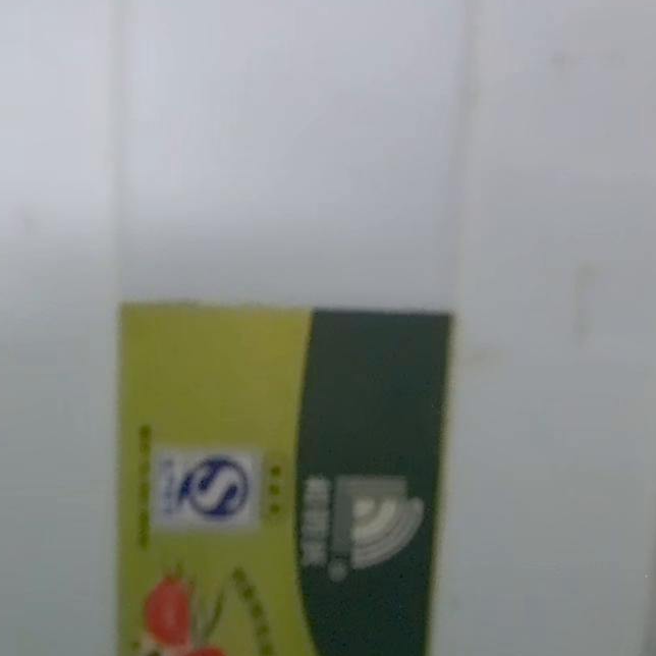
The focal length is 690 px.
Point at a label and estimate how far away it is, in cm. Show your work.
Position in the image: (280, 410)
Opposite edges: (120, 587), (430, 591)
Span in pixels = √((430 − 120)² + (591 − 587)²) = 310 px
Real span ≈ 2.8 cm
Depth = focal length × real span / span in pixels = 690 × 2.8 / 310 = 6.2 cm
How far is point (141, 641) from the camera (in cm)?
6.1
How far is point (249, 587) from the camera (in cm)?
6.0
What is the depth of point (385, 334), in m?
0.059
